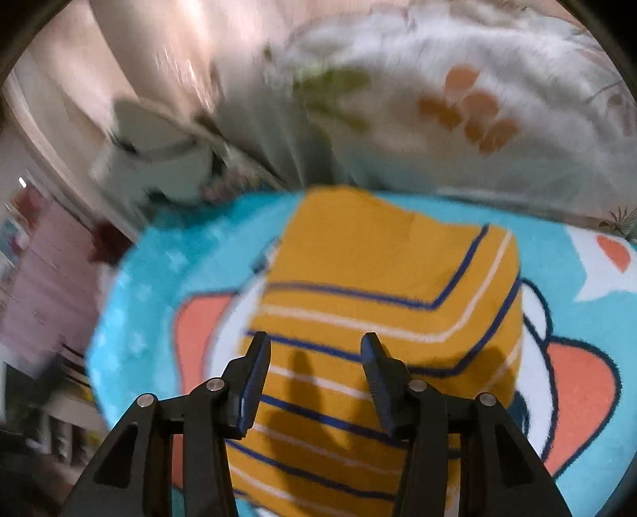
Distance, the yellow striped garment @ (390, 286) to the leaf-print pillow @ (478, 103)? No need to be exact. About 160 millimeters
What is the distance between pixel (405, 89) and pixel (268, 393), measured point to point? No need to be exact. About 251 millimeters
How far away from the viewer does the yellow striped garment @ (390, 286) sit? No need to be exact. About 167 millimeters
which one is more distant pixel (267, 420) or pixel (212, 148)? Pixel (212, 148)
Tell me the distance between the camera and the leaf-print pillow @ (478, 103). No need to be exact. About 118 millimeters
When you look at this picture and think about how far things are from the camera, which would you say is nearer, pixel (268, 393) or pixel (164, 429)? Pixel (164, 429)
